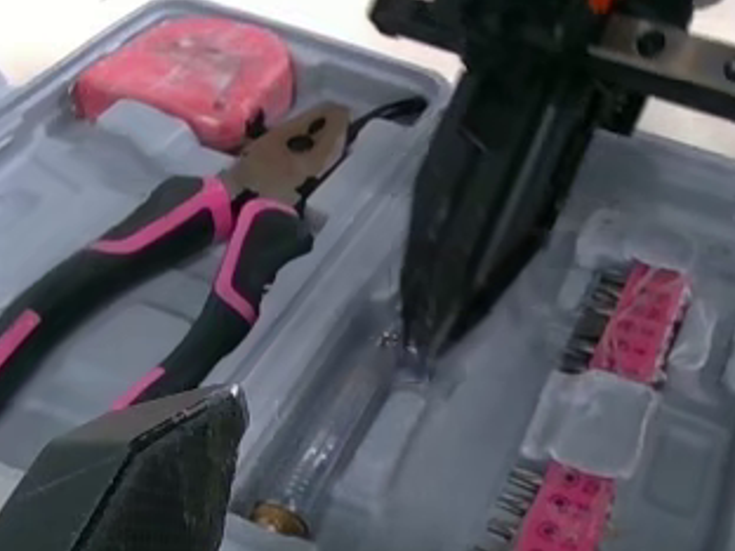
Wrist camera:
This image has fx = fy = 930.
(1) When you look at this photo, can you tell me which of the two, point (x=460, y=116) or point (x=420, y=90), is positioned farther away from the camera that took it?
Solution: Point (x=420, y=90)
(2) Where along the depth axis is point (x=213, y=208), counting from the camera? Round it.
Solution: Approximately 0.27 meters
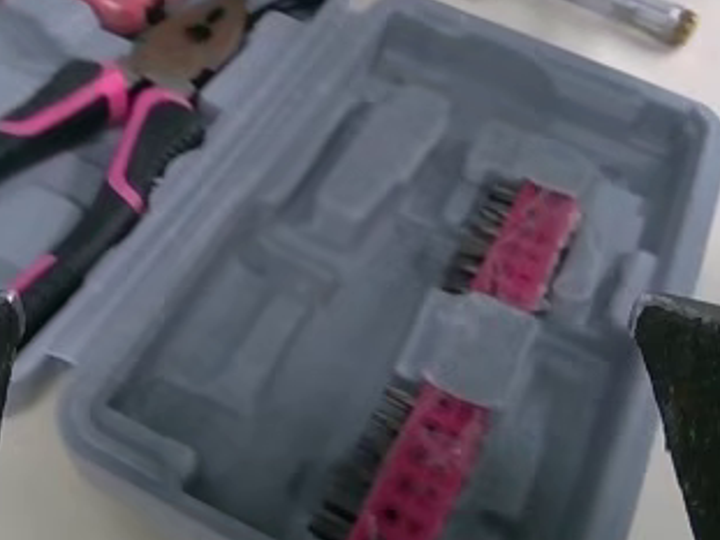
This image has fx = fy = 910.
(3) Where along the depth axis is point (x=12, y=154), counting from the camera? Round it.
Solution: Approximately 0.24 meters
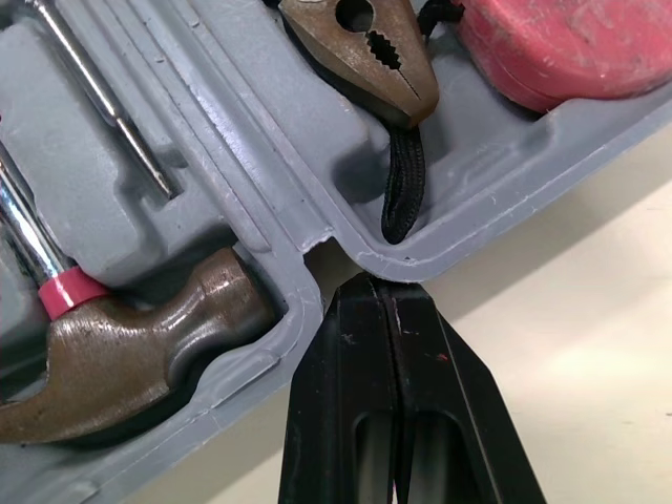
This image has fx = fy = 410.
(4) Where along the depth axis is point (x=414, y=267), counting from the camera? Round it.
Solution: Approximately 0.08 meters
